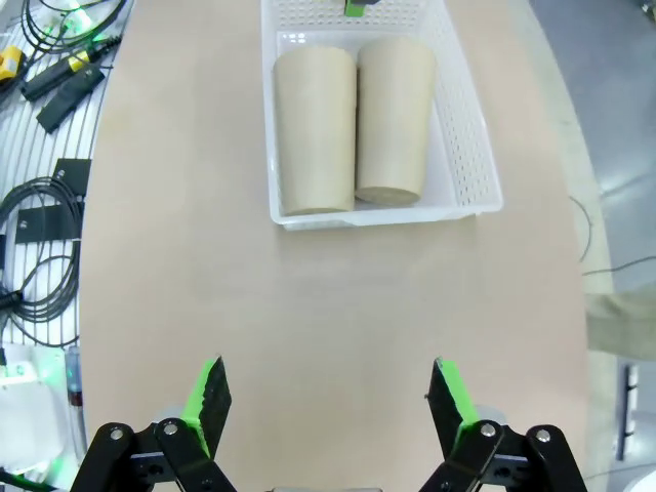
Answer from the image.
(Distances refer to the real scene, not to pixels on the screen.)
the spot at pixel 79,44 to the spot at pixel 100,391 dist: 63.2 centimeters.
measured depth of the spot at pixel 100,391: 32.9 centimeters.
range to the spot at pixel 202,263: 36.1 centimeters.
farthest of the spot at pixel 79,44 and the spot at pixel 273,96: The spot at pixel 79,44.
